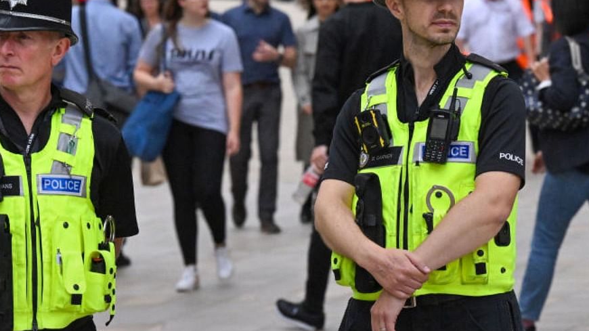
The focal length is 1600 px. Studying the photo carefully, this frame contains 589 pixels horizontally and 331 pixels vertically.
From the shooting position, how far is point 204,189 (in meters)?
9.34

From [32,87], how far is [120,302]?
5.33 meters

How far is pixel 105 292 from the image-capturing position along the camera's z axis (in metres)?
4.16

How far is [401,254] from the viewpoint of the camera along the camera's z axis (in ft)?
12.7

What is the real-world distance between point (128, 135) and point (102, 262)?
504 cm

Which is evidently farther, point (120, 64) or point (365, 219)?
point (120, 64)

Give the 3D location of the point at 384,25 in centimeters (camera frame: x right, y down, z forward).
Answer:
(43, -67, 769)

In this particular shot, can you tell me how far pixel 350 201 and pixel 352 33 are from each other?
11.8 ft

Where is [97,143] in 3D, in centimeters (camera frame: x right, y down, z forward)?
(-52, -6, 428)

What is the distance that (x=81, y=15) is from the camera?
10.3m

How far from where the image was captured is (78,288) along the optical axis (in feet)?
13.4

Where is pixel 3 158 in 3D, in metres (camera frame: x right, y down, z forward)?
(-0.74, -0.02, 4.12)

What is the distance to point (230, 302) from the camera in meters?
9.24

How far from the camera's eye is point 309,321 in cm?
830

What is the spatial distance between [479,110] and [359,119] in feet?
1.03

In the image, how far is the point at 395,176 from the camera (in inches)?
157

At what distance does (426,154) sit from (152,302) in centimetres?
557

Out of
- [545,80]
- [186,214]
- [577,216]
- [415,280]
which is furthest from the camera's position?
[577,216]

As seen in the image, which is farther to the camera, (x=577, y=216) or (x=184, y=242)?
(x=577, y=216)

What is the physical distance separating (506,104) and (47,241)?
3.99 ft

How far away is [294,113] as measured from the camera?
2080cm

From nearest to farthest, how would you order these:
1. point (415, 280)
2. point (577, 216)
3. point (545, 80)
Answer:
point (415, 280)
point (545, 80)
point (577, 216)
